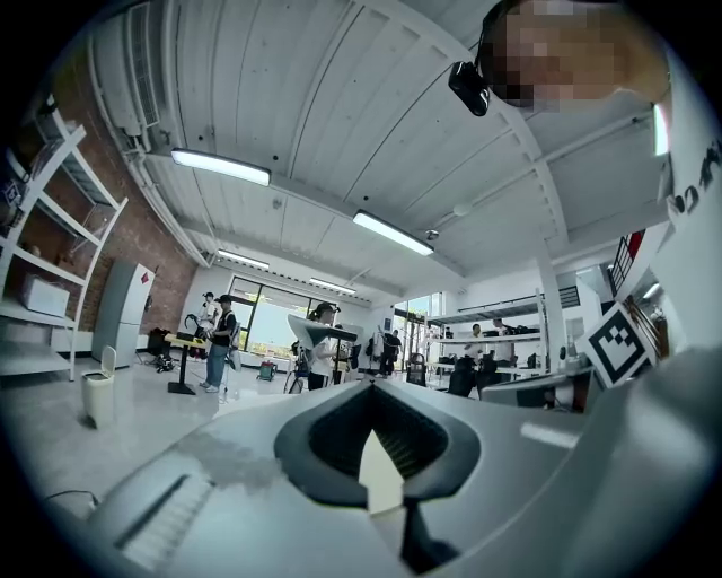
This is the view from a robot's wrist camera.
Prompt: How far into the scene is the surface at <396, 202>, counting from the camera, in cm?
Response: ~185.9 cm

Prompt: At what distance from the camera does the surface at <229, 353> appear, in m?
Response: ~2.087 m

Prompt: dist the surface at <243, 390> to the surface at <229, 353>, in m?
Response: ~0.784 m

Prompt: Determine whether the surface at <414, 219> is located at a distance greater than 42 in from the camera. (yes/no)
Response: Yes

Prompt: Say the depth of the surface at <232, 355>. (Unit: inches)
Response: ~82.6 in

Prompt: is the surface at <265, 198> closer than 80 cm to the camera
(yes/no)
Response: No

